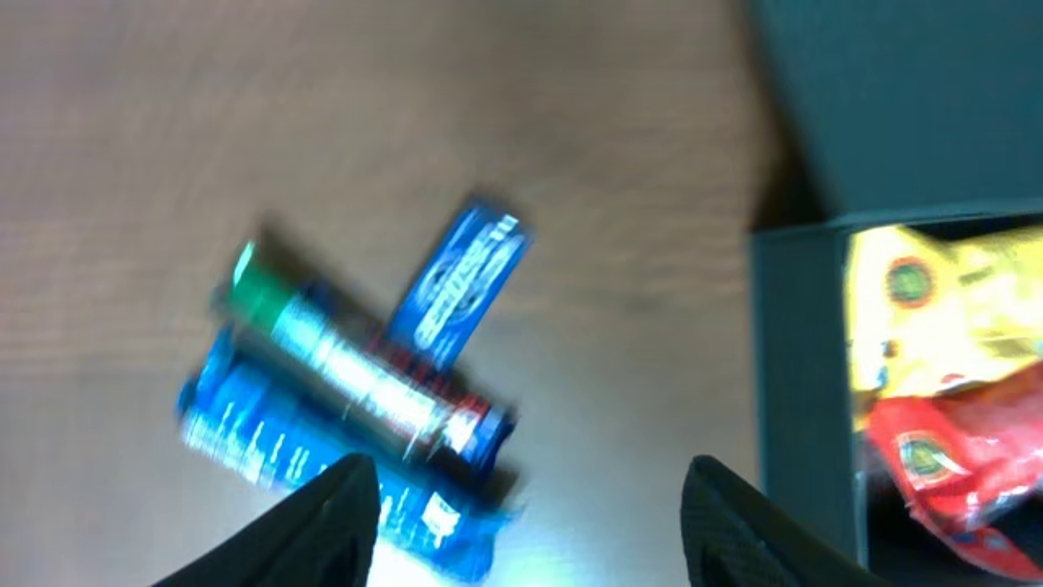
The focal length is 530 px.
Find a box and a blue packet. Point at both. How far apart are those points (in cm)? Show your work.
Box: at (906, 80), depth ≈ 26.3 cm
Blue packet: at (479, 251), depth ≈ 27.3 cm
Offset across the image ≈ 23.1 cm
Depth offset = 27.3 − 26.3 = 1.0 cm
Straight-line distance = √(offset across the image² + depth offset²) = √(23.1² + 1.0²) = 23.1 cm
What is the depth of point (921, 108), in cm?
25.6
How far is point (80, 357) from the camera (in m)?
0.279
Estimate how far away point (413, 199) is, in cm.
29.1
